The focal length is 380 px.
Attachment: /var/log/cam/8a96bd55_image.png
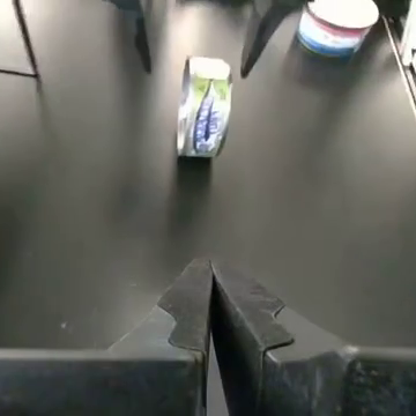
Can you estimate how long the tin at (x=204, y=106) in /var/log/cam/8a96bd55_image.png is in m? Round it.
0.08m.

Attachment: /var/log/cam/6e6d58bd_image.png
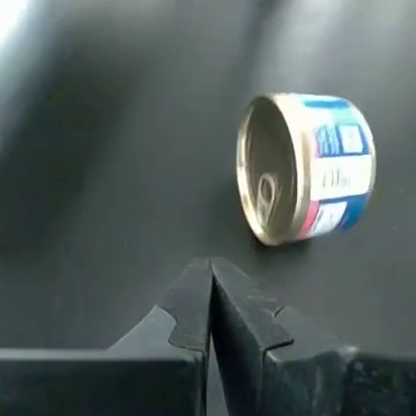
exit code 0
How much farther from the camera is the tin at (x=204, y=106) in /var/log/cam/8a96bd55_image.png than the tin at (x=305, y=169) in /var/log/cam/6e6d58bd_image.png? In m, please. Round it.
0.11m.

